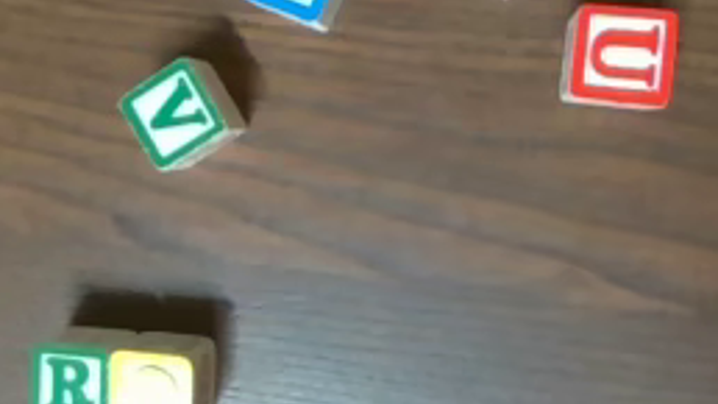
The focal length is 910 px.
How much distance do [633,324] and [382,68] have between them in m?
0.123

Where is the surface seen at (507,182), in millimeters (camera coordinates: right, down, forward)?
(51, -7, 323)

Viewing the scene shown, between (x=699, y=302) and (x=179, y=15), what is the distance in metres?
0.210

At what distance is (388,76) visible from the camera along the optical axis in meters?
0.326

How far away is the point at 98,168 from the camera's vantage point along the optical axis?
34.1 centimetres

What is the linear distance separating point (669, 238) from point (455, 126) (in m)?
0.081

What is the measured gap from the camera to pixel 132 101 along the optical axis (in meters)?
0.307

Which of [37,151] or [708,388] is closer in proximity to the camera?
[708,388]

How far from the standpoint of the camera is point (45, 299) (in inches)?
13.68

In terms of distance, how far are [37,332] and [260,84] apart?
0.432 ft

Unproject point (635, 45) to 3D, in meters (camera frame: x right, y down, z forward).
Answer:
(0.085, -0.049, 0.286)

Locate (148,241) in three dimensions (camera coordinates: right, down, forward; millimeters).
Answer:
(-81, 15, 341)

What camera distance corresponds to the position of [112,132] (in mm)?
339

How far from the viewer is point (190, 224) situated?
338 millimetres

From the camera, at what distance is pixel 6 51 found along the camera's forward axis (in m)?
0.342

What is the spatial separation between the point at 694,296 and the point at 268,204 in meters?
0.150

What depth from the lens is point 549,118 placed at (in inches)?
12.60

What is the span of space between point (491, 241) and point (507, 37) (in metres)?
0.072

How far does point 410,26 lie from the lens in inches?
12.72
